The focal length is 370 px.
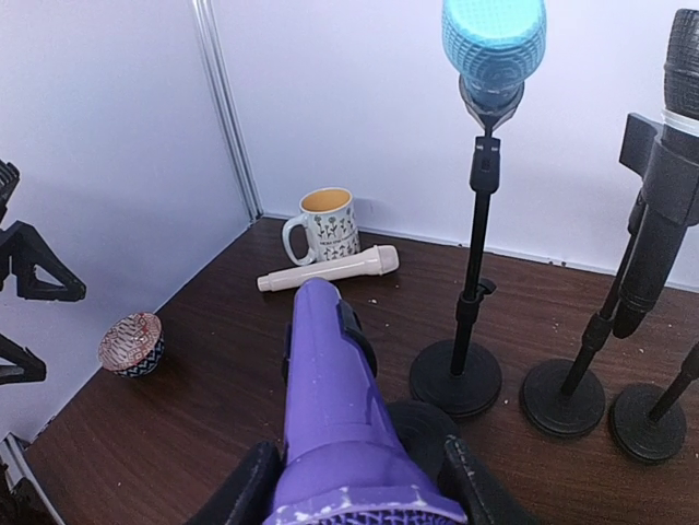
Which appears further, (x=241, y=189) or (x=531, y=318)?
(x=241, y=189)

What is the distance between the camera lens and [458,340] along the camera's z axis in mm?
377

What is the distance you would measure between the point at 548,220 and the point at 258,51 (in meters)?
0.619

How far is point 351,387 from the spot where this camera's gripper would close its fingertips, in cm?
2.4

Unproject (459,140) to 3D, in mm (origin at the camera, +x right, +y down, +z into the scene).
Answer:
(170, -195, 568)

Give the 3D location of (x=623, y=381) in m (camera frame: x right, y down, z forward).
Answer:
(0.347, 0.156, 0.375)

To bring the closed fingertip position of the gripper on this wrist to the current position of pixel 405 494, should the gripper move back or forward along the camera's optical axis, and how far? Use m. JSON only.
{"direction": "back", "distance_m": 0.030}

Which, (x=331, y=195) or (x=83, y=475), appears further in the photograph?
(x=331, y=195)

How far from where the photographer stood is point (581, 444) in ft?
1.072

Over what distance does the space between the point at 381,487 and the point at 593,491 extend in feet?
1.250

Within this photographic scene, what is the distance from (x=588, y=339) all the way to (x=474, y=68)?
291 millimetres

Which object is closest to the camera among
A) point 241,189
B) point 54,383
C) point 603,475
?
point 603,475

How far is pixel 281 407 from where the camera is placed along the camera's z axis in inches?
16.99

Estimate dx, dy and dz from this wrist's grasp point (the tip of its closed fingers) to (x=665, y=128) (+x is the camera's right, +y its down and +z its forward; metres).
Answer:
(0.183, -0.133, 0.064)

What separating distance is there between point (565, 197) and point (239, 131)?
0.666m

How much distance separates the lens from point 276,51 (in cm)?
60.8

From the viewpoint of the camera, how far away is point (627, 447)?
29.5 cm

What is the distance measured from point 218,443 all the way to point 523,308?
45.7 cm

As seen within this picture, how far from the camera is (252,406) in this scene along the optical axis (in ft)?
1.428

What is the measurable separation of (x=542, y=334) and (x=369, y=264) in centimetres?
28.4

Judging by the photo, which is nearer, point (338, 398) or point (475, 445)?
point (338, 398)

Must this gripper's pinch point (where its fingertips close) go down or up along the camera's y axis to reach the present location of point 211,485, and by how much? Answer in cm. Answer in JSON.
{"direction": "down", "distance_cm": 20.2}

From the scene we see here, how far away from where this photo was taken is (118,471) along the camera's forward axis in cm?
35.7

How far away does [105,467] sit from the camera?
0.359 m

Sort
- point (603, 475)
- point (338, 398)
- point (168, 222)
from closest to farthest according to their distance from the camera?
1. point (338, 398)
2. point (603, 475)
3. point (168, 222)

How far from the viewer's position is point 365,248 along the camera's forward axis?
686mm

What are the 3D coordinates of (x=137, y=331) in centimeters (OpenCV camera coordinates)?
(-35.4, 11.7, 52.4)
